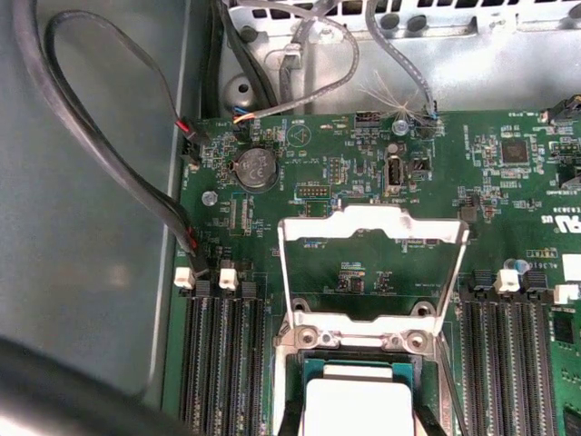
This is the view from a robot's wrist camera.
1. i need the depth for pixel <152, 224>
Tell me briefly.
I'd say 16.4 cm.
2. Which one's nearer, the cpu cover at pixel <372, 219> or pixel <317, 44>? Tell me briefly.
the cpu cover at pixel <372, 219>
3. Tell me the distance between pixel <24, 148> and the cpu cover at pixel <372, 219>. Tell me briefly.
My estimate is 10.0 cm.
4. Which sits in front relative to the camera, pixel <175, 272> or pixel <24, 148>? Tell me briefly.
The closer one is pixel <24, 148>.
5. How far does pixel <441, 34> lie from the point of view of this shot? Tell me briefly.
Its depth is about 20.0 cm.
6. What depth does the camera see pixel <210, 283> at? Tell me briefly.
15.4 cm, roughly.
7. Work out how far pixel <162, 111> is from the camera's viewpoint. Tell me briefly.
Roughly 17.0 cm.
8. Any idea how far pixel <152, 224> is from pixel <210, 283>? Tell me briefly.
Estimated: 3.9 cm.
